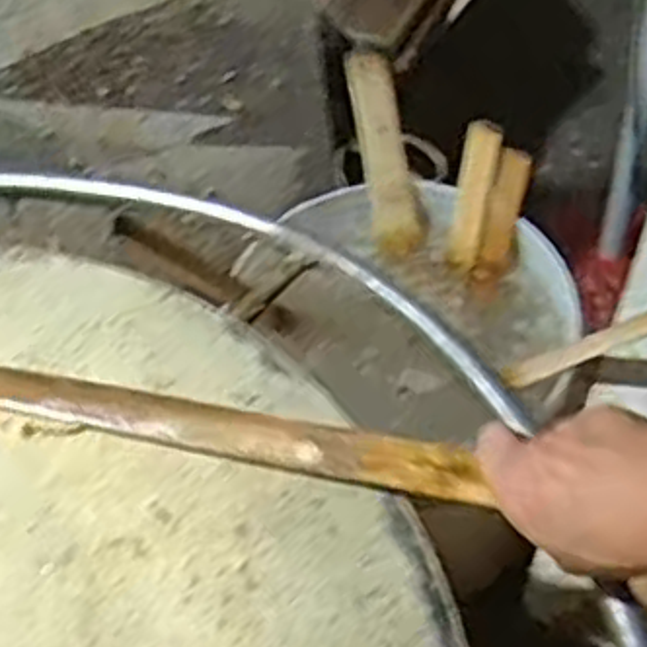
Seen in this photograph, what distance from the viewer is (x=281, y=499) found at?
0.580 metres

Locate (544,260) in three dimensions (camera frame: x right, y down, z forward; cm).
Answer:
(18.5, -5.3, 90.5)

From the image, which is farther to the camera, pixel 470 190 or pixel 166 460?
pixel 470 190

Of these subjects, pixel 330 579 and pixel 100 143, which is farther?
pixel 100 143

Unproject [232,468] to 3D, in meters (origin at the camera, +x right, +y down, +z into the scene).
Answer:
(-0.049, 0.078, 0.591)

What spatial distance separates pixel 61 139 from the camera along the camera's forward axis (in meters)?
0.974

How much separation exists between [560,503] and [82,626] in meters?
0.241

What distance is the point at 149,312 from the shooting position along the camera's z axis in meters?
0.660

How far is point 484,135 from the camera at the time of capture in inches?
35.47

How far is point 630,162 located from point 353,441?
1040mm

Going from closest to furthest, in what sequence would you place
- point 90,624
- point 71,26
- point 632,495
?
point 632,495
point 90,624
point 71,26

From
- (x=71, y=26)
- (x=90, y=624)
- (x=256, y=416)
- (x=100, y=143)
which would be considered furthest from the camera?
(x=100, y=143)

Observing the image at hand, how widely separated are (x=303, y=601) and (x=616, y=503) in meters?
0.163

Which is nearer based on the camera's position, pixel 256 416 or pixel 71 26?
pixel 256 416

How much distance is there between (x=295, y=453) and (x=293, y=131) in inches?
20.34

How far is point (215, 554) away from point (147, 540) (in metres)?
0.037

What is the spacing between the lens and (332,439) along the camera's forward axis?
595 mm

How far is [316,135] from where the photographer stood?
41.42 inches

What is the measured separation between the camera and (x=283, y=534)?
572 millimetres

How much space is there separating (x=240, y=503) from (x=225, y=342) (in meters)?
0.106

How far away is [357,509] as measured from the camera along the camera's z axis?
0.578 m

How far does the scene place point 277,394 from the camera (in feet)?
2.047

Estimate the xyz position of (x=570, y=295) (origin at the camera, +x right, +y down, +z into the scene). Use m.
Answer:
(0.199, -0.023, 0.874)
